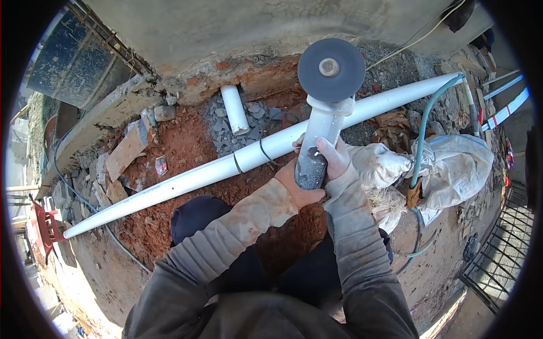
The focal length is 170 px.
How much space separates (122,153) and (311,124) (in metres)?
0.997

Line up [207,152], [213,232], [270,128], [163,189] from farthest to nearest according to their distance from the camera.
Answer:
1. [270,128]
2. [207,152]
3. [163,189]
4. [213,232]

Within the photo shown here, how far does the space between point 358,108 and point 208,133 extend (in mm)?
769

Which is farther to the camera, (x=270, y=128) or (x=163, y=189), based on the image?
(x=270, y=128)

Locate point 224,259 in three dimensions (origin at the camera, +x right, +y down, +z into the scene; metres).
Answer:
(-0.082, 0.150, 0.257)

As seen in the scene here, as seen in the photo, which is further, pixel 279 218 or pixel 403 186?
pixel 403 186

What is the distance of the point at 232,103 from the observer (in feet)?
2.707

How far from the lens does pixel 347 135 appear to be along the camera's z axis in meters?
0.696

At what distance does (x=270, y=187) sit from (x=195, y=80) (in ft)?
2.209

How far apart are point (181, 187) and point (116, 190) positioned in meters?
0.539

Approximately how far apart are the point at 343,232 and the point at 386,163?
10.22 inches

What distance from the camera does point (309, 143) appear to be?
27.5 centimetres

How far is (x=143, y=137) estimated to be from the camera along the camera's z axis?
2.342 feet

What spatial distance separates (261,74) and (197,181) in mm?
581

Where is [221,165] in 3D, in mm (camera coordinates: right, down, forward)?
(-209, -22, 676)

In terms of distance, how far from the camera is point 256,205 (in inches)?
11.08

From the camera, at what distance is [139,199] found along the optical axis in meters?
0.672

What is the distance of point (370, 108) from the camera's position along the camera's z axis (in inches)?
24.26

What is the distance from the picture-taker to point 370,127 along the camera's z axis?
0.683m

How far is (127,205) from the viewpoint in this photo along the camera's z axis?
677 millimetres

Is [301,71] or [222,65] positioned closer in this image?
[301,71]

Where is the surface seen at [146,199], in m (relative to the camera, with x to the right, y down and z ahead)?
(-0.615, 0.140, 0.670)

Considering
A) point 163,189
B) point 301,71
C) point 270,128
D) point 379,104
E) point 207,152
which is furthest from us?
point 270,128
